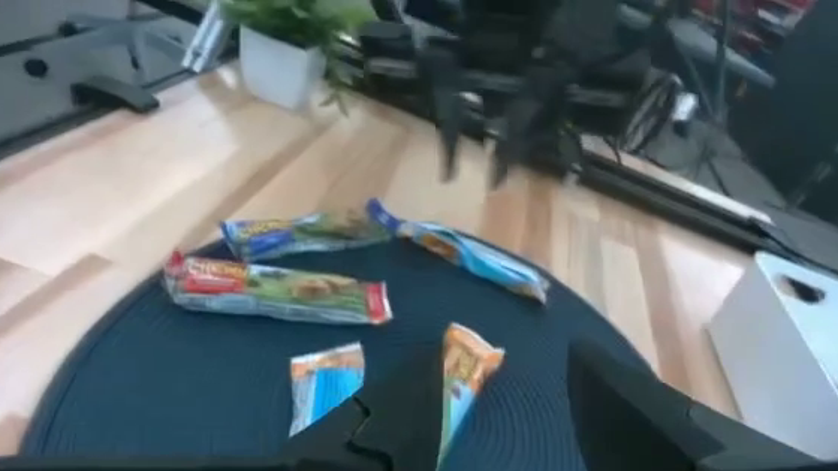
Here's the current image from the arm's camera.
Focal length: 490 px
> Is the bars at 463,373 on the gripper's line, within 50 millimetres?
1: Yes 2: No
2
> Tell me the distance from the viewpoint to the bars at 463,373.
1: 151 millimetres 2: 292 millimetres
2
